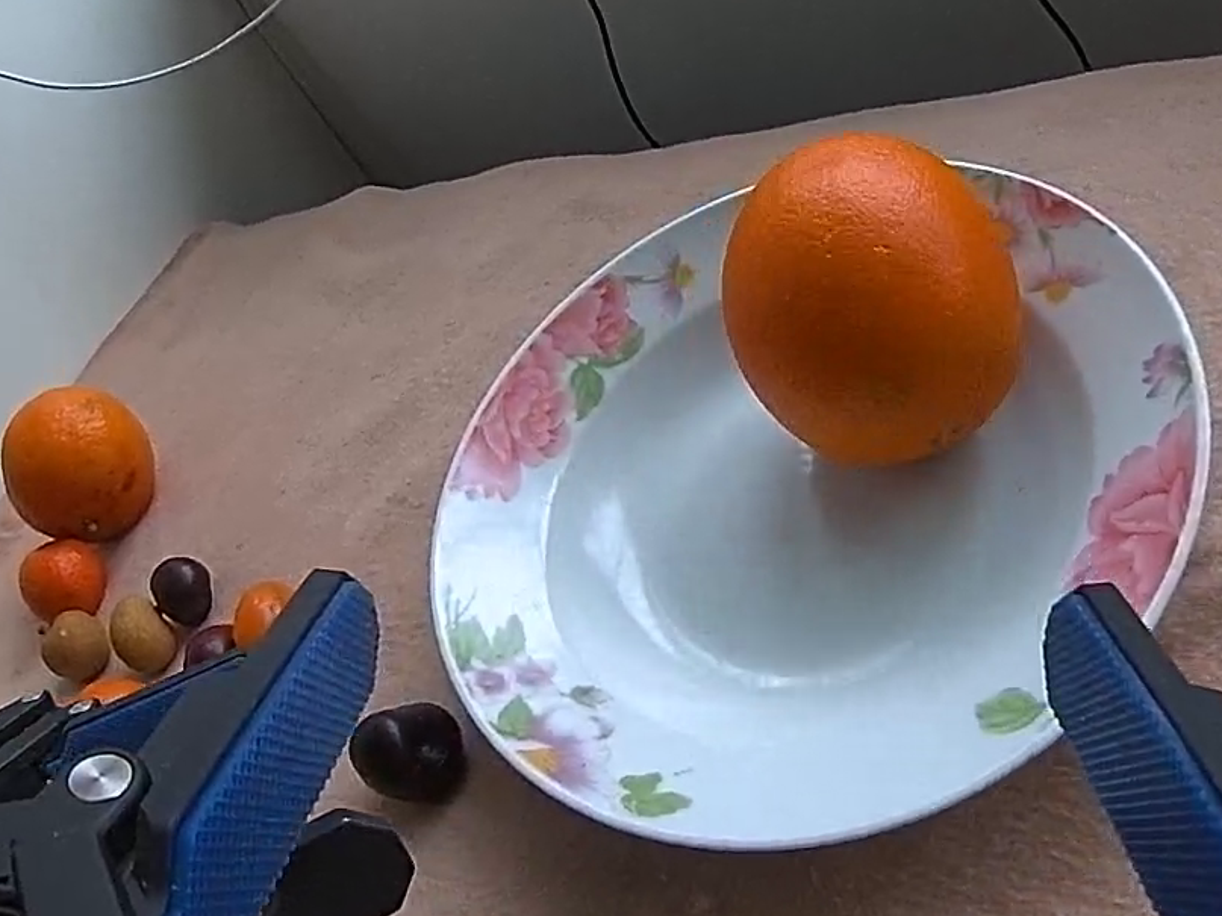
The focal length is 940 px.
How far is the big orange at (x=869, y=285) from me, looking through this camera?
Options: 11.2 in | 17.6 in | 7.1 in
7.1 in

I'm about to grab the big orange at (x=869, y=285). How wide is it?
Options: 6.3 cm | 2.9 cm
6.3 cm

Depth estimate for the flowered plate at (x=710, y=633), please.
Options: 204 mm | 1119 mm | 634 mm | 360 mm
204 mm

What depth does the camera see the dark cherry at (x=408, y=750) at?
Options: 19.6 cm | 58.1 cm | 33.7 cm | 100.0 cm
19.6 cm

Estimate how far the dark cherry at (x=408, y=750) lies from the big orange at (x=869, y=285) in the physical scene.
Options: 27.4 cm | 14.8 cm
14.8 cm

